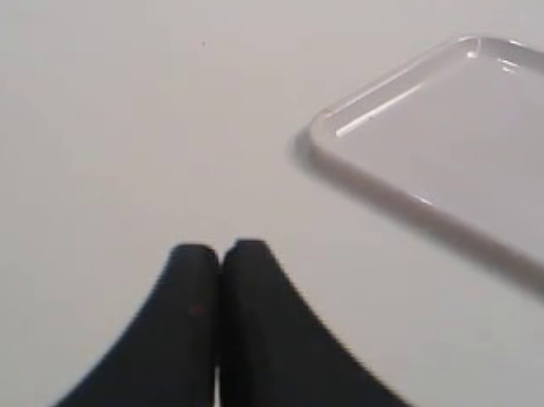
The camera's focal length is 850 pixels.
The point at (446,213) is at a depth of 42.7 cm.
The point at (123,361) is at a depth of 9.1 cm.
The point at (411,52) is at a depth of 58.7 cm.
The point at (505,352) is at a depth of 37.0 cm.
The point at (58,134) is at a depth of 49.3 cm.
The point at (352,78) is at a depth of 55.4 cm.
